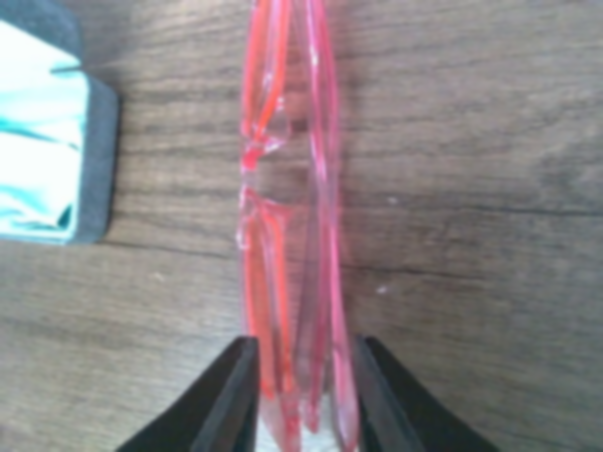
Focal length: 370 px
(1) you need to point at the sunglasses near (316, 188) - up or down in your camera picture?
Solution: Nudge it up.
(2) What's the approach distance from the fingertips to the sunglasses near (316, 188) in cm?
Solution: I'd say 4.4cm.
